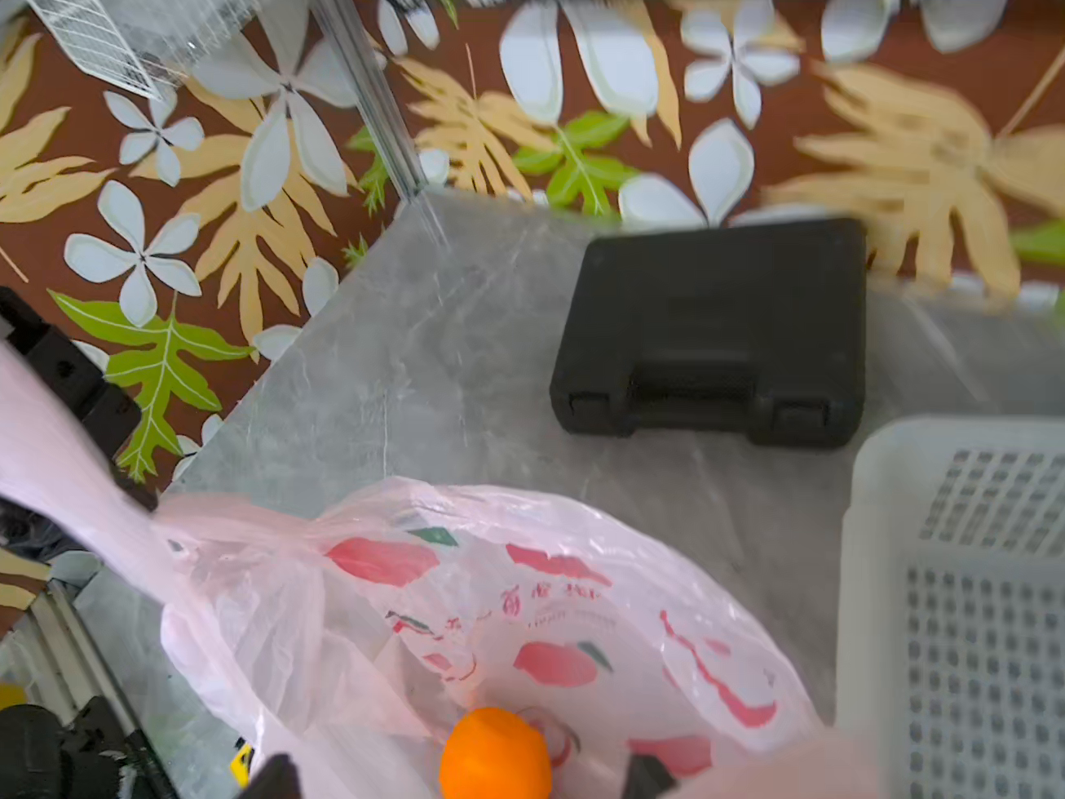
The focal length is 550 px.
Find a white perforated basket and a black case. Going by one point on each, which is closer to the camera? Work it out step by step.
White perforated basket: at (1039, 668), depth ≈ 32.6 cm
Black case: at (718, 324), depth ≈ 44.9 cm
Compare the depths: 32.6 < 44.9
Closer to the camera: white perforated basket
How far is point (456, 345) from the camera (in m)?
0.645
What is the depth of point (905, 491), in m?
0.339
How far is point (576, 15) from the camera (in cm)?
51.3
